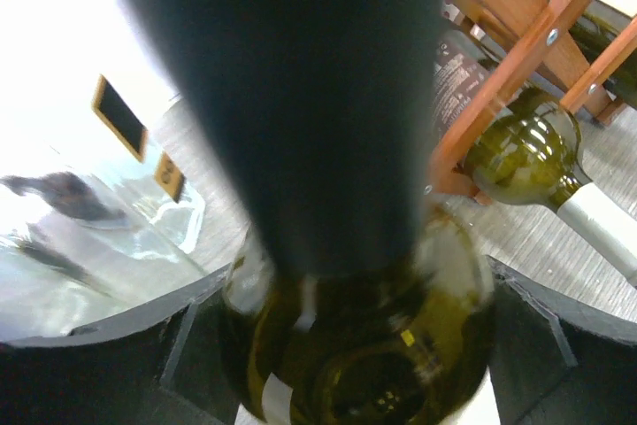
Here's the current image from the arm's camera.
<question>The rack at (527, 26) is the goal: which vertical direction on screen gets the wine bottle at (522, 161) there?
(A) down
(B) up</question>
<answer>(B)</answer>
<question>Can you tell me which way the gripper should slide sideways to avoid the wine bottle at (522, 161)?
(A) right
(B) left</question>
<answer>(B)</answer>
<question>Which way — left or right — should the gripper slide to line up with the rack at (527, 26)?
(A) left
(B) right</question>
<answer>(B)</answer>
